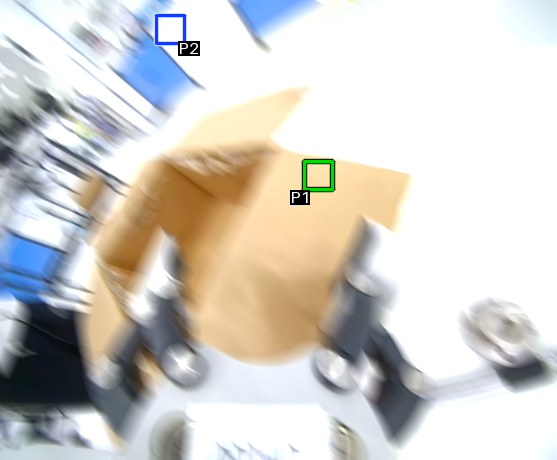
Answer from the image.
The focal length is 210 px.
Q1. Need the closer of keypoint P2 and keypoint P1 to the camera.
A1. Keypoint P1.

